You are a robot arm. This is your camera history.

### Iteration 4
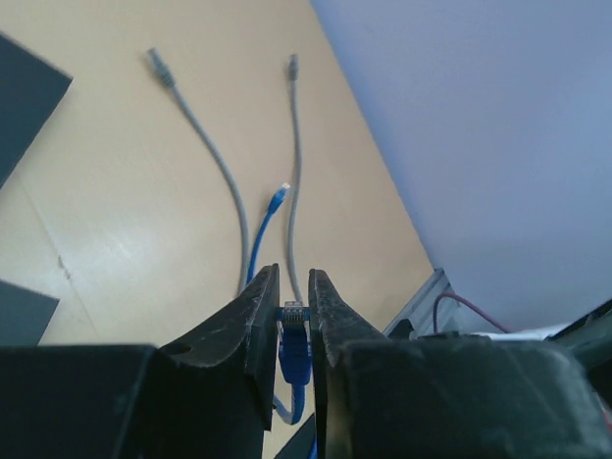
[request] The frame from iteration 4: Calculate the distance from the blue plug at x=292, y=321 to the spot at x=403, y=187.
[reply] Approximately 667 millimetres.
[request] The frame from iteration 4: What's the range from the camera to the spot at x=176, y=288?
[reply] The spot at x=176, y=288 sits about 368 millimetres away.

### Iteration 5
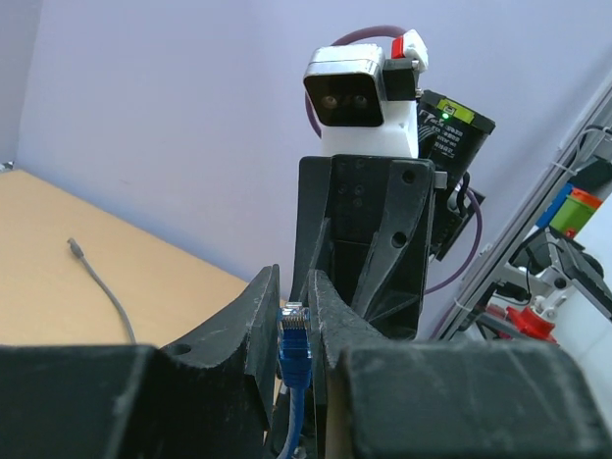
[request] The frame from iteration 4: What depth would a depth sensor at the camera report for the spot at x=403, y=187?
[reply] Close to 761 millimetres.
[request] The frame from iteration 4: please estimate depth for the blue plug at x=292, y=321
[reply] It's 135 millimetres away.
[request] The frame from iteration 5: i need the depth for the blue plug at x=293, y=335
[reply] 137 millimetres or so.
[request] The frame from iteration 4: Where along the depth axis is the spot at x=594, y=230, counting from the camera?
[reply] Close to 601 millimetres.
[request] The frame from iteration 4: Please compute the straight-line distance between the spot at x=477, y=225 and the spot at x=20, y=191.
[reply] It comes to 673 millimetres.
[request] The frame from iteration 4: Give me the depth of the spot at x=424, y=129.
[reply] 709 millimetres.
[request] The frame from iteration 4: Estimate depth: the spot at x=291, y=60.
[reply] The spot at x=291, y=60 sits about 608 millimetres away.
